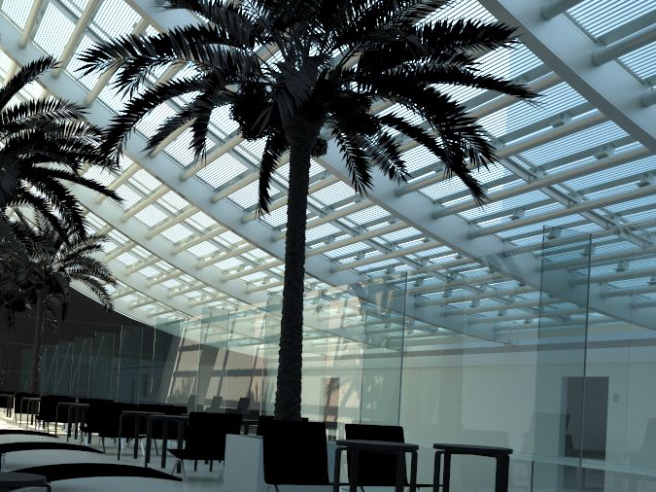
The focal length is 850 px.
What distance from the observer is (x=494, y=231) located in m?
17.4

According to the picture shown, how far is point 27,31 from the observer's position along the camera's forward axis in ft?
63.8

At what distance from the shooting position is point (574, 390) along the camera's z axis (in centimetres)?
717

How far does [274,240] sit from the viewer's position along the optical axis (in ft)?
74.1

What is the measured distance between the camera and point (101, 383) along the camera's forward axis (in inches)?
865

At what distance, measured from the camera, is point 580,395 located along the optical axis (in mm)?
7187

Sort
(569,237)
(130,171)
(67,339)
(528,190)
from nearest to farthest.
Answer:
(569,237) → (528,190) → (130,171) → (67,339)

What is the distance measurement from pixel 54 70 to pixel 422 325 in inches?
551

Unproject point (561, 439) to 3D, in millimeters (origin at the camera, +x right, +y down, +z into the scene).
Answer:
(1943, 1606, 7031)

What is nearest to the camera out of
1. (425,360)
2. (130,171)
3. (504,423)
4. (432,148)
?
(504,423)

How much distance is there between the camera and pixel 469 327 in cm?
872

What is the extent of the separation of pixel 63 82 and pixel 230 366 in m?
9.76

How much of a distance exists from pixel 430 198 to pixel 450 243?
1.01m

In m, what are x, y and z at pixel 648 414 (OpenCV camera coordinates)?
(2.47, 1.30, 6.58)

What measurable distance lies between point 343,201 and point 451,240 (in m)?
2.98

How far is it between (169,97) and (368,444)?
5333 millimetres

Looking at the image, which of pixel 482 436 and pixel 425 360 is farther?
pixel 425 360

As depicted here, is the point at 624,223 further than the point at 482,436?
Yes

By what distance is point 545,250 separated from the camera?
7206 mm

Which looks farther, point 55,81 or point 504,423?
point 55,81

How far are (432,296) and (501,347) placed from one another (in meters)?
1.35

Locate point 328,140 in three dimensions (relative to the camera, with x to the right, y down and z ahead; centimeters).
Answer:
(0, -196, 1659)

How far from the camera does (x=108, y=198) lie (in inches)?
1064
